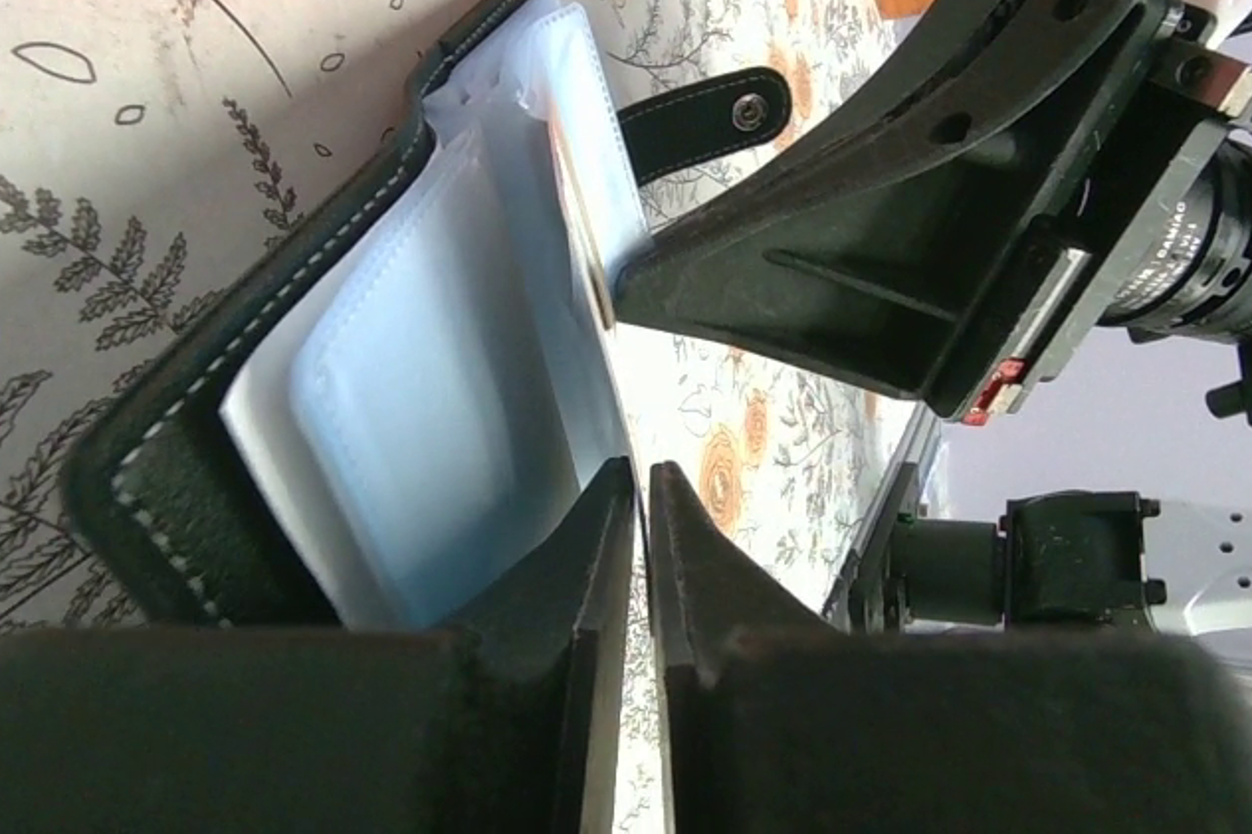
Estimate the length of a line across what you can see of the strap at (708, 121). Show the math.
Physical span ≈ 1.8 cm
Endpoints: (695, 84), (720, 155)
Span in pixels = sqrt((720 - 695)^2 + (155 - 84)^2) = 75 px
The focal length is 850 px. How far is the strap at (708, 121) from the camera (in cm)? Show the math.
Depth = focal length * physical span / span in pixels = 850 * 1.8 / 75 = 20.4 cm
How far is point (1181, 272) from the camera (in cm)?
21.2
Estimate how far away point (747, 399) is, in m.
0.312
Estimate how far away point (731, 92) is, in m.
0.207
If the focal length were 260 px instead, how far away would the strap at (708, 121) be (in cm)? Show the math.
Depth = focal length * physical span / span in pixels = 260 * 1.8 / 75 = 6.2 cm
